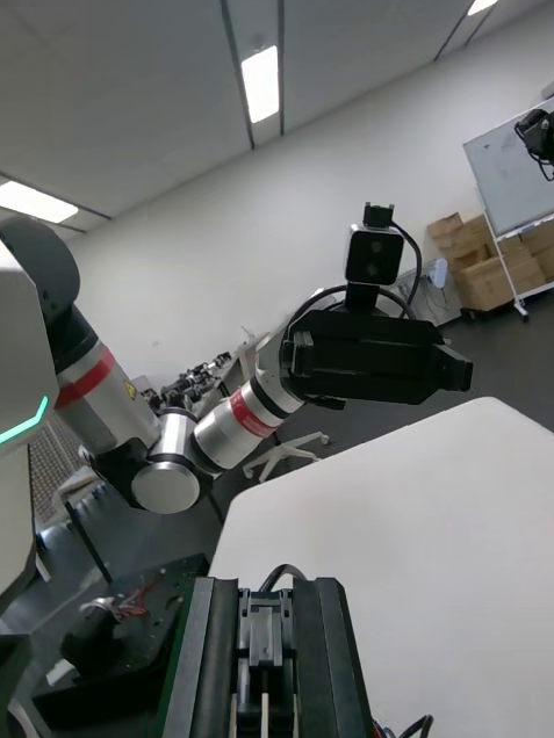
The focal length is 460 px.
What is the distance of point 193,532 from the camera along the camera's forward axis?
2.996m

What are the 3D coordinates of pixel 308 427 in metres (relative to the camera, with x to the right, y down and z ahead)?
(0.277, 0.522, 4.074)

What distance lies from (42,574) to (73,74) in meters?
3.385

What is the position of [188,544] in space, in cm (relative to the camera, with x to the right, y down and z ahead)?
(-55.3, 110.3, 284.0)

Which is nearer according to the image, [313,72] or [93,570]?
[93,570]

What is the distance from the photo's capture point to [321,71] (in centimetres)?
396.6

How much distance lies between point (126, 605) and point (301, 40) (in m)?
3.903

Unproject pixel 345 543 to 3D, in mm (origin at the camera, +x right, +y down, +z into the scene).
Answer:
(123, 314, 817)

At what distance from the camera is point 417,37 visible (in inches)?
161.76

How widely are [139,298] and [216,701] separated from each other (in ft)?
17.909

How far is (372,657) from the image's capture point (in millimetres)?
559

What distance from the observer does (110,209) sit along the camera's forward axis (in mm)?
4878

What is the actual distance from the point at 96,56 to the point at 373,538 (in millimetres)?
3045

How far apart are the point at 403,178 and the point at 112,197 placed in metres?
3.069

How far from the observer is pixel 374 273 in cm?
35.8

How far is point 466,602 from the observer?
1.893 feet

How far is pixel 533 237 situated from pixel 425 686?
15.882 ft

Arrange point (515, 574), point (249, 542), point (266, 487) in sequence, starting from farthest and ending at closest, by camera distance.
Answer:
point (266, 487) → point (249, 542) → point (515, 574)

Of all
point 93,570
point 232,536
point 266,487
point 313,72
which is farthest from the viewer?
point 313,72

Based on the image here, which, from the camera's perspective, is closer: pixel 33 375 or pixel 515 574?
pixel 33 375

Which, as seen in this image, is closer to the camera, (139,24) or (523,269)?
(139,24)

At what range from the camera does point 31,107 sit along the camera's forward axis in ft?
9.163

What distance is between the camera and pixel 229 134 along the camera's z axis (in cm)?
436.2
